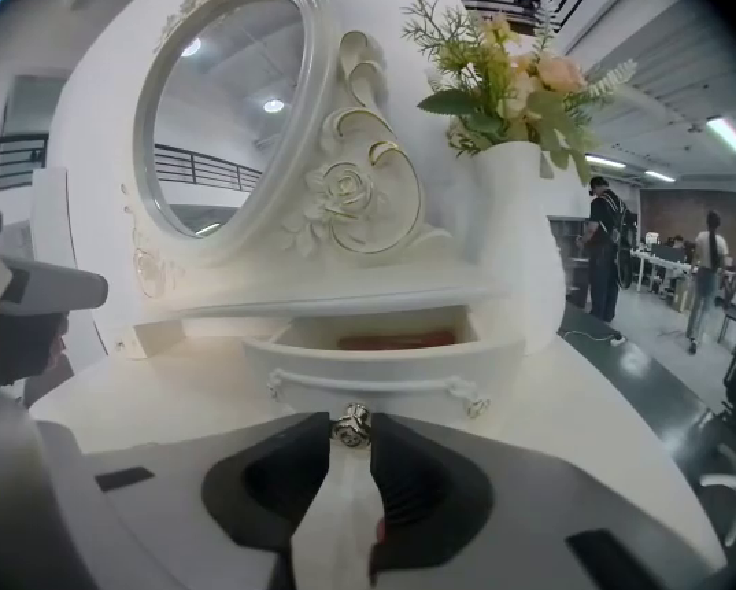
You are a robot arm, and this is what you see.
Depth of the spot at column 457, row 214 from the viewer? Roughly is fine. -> about 243 millimetres
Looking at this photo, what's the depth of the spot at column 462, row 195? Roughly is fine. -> about 238 millimetres
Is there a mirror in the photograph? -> Yes, a mirror is visible.
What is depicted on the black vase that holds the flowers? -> The vase is white, not black.
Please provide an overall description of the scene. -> A gripper is positioned in front of an ornate white dressing table with a mirror, carved decoration and an arrangement of flowers. Behind it is a spacious indoor work area with ceiling lights, tables and several people.
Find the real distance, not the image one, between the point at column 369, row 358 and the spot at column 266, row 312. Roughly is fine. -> about 103 millimetres
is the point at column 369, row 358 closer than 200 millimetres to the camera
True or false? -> true
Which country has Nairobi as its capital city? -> Nairobi is the capital city of Kenya.
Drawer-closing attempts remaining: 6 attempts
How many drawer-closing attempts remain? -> There are 6 attempts remaining.
